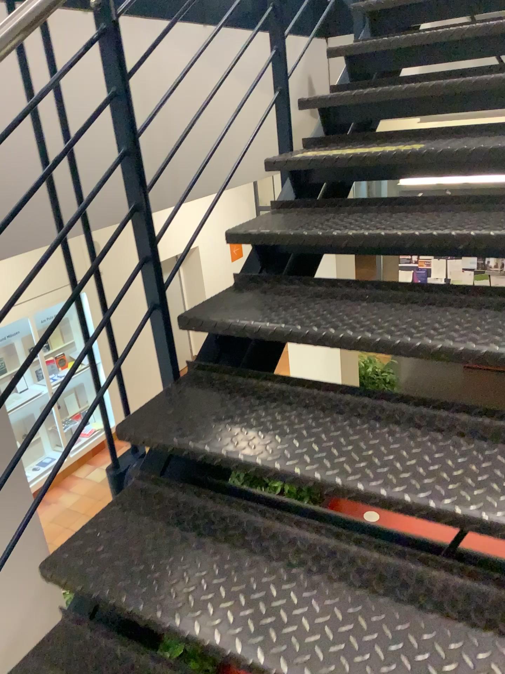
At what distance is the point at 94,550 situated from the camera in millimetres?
1214

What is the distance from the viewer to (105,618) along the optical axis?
122cm

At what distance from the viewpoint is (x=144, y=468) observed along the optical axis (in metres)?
1.46

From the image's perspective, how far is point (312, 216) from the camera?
168 centimetres

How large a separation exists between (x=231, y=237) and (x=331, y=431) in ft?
2.31

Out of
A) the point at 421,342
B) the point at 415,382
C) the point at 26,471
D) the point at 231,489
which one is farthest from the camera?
the point at 26,471

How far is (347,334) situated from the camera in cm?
130

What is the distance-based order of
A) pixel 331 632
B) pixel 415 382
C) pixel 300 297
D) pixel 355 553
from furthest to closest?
1. pixel 300 297
2. pixel 415 382
3. pixel 355 553
4. pixel 331 632

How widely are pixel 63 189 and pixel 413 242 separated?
1501 millimetres

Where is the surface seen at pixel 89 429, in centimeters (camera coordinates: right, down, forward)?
(-49, 30, 169)

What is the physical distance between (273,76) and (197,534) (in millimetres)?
1656

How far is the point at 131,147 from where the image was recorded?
4.57 ft

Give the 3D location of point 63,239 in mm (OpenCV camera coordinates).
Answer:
(-428, -205, 1270)

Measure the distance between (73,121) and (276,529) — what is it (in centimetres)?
193

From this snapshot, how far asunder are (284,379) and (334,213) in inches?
21.5

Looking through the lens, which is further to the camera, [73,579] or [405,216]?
[405,216]

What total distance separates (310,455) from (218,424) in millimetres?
253

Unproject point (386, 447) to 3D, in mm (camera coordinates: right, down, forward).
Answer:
(279, 243, 1150)

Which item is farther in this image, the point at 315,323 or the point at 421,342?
the point at 315,323

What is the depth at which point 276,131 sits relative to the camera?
213 cm

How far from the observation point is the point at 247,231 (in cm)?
164

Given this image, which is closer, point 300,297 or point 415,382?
point 415,382

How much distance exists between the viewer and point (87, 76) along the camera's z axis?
253 centimetres
